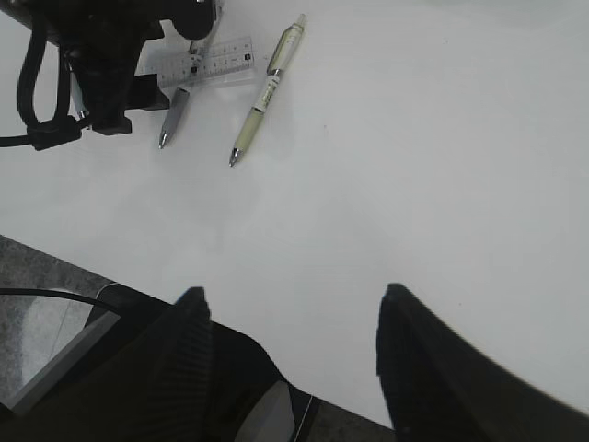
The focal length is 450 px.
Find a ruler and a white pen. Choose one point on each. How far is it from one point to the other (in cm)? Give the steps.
Ruler: at (222, 59), depth ≈ 40.9 cm
White pen: at (291, 36), depth ≈ 39.6 cm
Offset in the image plane ≈ 6.4 cm
Depth offset = 40.9 - 39.6 = 1.3 cm
Total distance = √(offset in the image plane² + depth offset²) = √(6.4² + 1.3²) = 6.5 cm
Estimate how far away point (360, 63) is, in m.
0.40
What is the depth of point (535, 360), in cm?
35.7
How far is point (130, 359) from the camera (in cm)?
8.3
